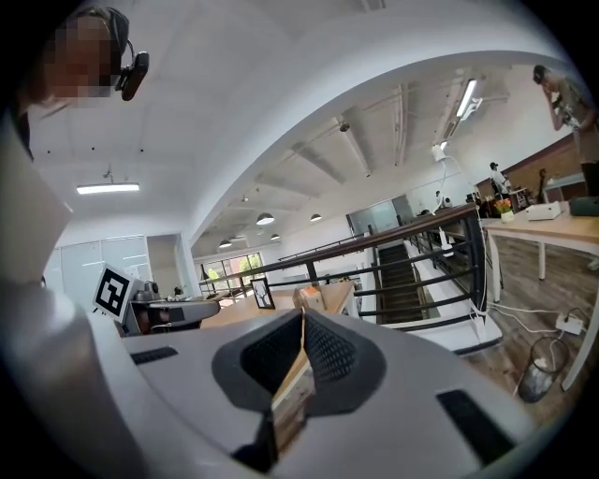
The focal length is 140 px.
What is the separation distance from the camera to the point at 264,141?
1.39 m

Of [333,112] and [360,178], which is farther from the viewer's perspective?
[360,178]

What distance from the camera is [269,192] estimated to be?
5.43 m

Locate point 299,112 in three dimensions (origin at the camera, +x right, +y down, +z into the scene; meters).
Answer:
(-0.018, -1.229, 1.108)

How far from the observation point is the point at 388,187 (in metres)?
5.68

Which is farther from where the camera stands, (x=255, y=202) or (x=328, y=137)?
(x=255, y=202)

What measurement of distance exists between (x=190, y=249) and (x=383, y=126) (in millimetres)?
6359

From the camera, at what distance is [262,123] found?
140.9 centimetres

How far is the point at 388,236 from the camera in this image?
0.87 metres

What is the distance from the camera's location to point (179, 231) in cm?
310.5

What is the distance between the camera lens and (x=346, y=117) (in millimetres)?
2718

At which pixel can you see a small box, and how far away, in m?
(308, 297), 0.588 m

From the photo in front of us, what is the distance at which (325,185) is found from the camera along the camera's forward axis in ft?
21.12

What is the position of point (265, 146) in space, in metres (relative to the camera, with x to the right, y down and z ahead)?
(-0.392, -1.024, 1.379)

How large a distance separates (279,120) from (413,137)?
4.97 metres

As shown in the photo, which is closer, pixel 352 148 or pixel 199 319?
pixel 199 319

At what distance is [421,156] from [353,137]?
3.90 m

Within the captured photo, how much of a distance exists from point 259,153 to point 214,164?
138.4 centimetres
